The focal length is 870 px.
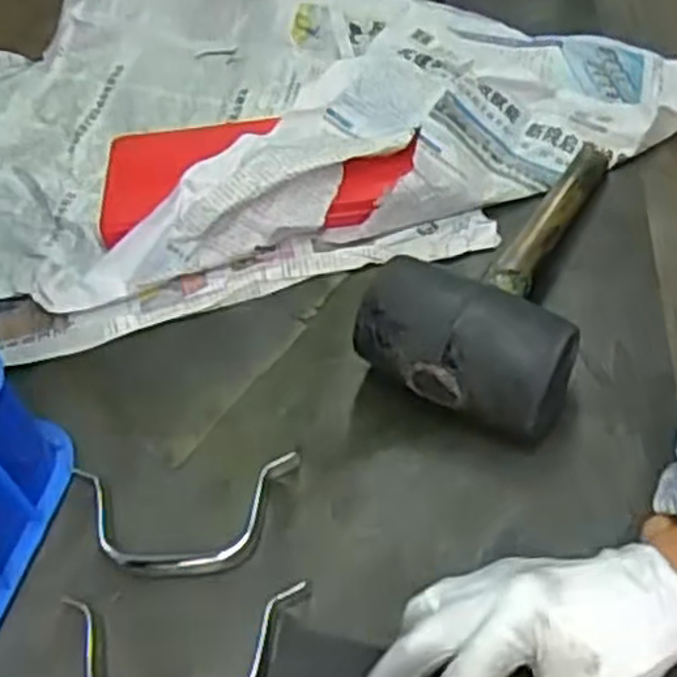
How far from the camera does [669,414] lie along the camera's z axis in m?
0.509

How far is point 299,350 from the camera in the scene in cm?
55.2

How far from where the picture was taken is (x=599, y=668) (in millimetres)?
380

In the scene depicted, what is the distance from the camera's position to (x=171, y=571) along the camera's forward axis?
0.477m

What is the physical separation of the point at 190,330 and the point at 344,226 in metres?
0.126

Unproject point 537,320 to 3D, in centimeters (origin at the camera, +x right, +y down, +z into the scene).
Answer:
(10.8, -1.1, 47.4)

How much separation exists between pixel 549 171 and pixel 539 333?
0.648 ft

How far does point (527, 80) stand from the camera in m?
0.648

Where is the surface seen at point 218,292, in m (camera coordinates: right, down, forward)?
(-0.078, -0.032, 0.571)

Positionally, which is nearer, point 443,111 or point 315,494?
point 315,494

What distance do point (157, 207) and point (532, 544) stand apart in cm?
30.8

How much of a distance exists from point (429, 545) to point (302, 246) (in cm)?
22.3

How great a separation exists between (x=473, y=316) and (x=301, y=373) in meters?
0.124

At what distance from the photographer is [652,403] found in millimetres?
514

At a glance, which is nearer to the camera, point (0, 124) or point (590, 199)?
point (590, 199)

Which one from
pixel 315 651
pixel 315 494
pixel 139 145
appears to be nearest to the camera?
pixel 315 651

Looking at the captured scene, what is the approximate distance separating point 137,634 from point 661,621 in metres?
0.257

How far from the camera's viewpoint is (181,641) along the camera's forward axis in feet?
1.559

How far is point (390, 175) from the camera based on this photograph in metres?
0.596

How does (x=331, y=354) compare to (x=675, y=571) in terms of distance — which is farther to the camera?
(x=331, y=354)

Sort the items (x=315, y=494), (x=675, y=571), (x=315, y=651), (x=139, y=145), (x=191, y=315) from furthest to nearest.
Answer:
(x=139, y=145) > (x=191, y=315) > (x=315, y=494) > (x=315, y=651) > (x=675, y=571)

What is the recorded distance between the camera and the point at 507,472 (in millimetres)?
494

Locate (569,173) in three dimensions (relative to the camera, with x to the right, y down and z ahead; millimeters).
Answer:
(163, -118, 601)
